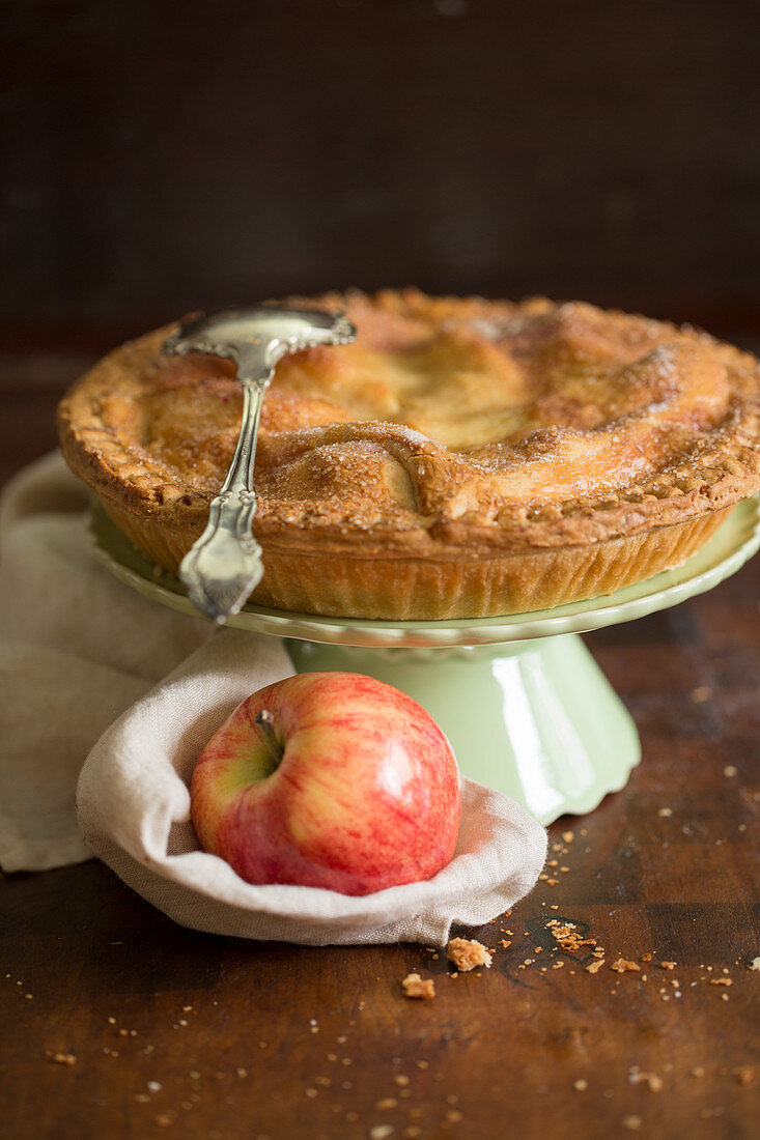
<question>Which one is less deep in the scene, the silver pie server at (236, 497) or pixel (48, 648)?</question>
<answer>silver pie server at (236, 497)</answer>
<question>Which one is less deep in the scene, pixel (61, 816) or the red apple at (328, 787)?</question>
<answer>red apple at (328, 787)</answer>
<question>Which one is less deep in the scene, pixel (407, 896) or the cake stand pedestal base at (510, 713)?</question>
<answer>pixel (407, 896)</answer>
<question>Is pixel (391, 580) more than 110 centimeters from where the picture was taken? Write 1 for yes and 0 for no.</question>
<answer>0</answer>
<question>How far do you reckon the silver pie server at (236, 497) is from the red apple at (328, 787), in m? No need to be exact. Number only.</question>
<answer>0.10</answer>
